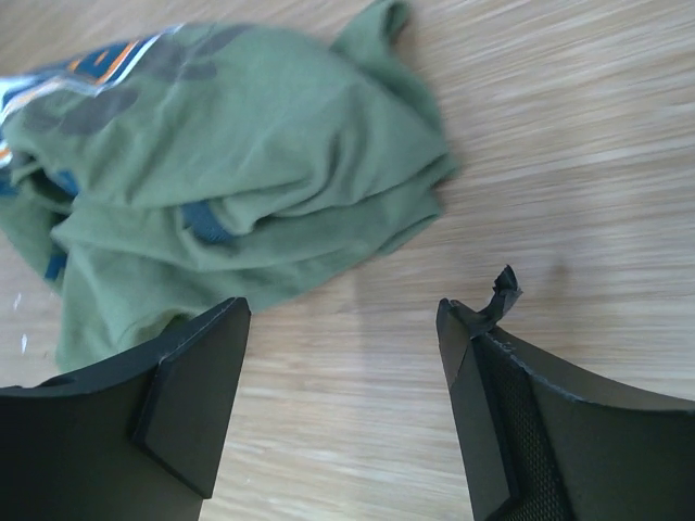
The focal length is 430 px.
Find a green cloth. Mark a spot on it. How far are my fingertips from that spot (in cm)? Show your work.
Where the fingertips would meet: at (341, 311), depth ~ 14.9 cm
Green cloth: at (252, 160), depth ~ 16.8 cm
Forward = object depth - fingertip depth = 16.8 - 14.9 = 1.9 cm
Right of the fingertips ~ -3.5 cm
Down from the fingertips ~ -5.7 cm
Straight-line distance = sqrt(forward**2 + right**2 + down**2) = sqrt(1.9**2 + (-3.5)**2 + (-5.7)**2) = 7.0 cm
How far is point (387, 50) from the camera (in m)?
0.188
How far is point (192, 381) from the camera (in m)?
0.100
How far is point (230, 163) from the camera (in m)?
0.172
